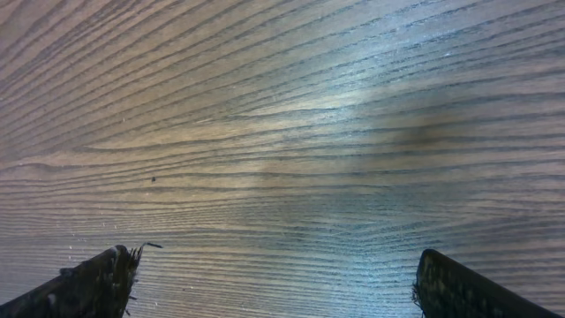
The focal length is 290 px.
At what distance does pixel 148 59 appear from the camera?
19.1 centimetres

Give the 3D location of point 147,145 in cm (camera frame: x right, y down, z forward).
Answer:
(-9.4, -0.9, 20.4)

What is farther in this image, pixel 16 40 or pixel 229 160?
pixel 16 40

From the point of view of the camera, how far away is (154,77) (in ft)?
0.63

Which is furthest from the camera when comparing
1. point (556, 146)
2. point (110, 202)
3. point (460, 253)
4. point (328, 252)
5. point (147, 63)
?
point (110, 202)

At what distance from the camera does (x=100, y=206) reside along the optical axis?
9.14 inches

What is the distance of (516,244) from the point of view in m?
0.14

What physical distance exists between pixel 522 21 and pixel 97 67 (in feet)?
0.83

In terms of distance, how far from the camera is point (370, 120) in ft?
0.49

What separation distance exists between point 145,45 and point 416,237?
0.20 metres

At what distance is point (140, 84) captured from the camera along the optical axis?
197 mm

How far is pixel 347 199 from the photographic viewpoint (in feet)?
0.53

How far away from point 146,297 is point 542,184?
270mm

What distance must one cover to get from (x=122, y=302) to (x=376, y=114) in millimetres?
134

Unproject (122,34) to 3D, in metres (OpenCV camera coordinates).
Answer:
(-0.108, -0.085, 0.195)

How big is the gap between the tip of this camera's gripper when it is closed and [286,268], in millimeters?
95

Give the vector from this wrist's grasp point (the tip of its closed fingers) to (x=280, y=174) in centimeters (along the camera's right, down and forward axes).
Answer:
(0.0, -2.5, 7.8)

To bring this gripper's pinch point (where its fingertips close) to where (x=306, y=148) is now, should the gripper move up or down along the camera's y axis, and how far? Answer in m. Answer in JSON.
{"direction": "up", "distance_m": 0.040}

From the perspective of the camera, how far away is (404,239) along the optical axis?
0.15 m

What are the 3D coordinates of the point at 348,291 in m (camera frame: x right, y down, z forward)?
(0.041, 0.081, 0.171)

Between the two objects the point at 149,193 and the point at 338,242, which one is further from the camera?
the point at 149,193

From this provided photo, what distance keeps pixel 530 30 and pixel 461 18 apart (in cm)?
2.7

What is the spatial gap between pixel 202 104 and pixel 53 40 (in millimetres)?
142

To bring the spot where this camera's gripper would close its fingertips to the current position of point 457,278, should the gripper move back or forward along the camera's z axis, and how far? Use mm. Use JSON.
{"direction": "back", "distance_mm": 21}

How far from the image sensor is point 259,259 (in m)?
0.19

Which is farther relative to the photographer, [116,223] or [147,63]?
[116,223]

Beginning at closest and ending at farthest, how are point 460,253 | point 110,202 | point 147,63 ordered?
point 460,253, point 147,63, point 110,202
